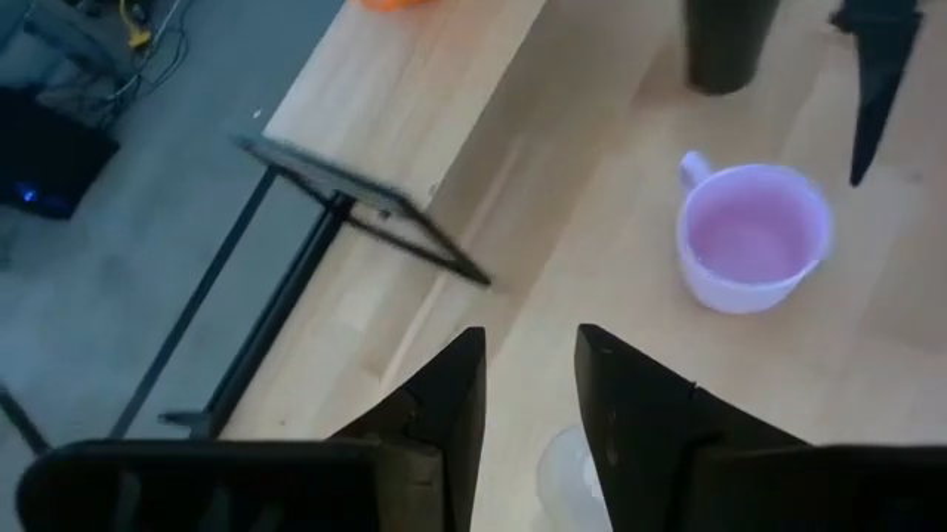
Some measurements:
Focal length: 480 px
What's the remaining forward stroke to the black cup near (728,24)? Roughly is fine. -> 30cm
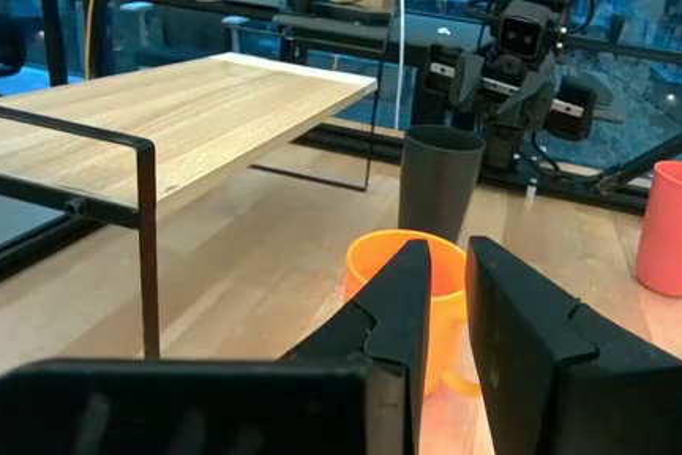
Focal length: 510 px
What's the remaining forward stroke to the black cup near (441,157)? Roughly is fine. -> 34cm
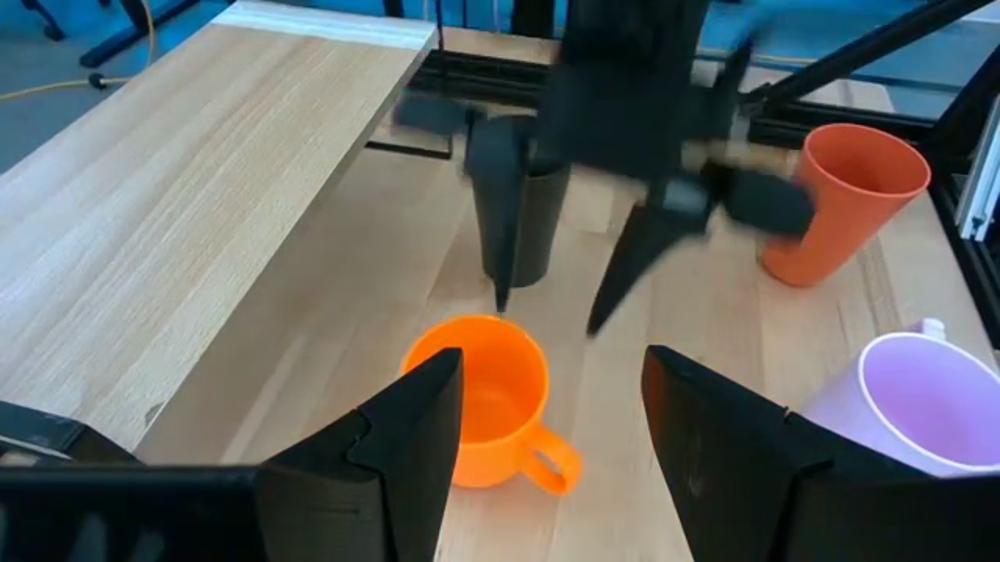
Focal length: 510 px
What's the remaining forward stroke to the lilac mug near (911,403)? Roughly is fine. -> 20cm
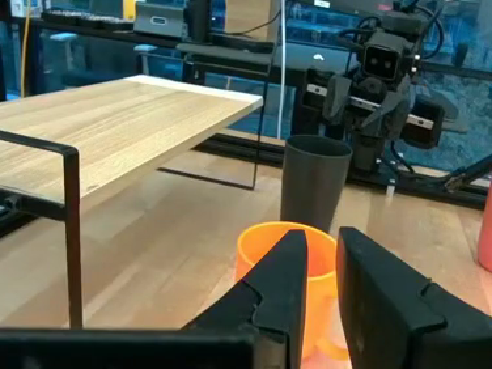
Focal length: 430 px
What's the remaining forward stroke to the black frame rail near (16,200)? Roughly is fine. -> 14cm
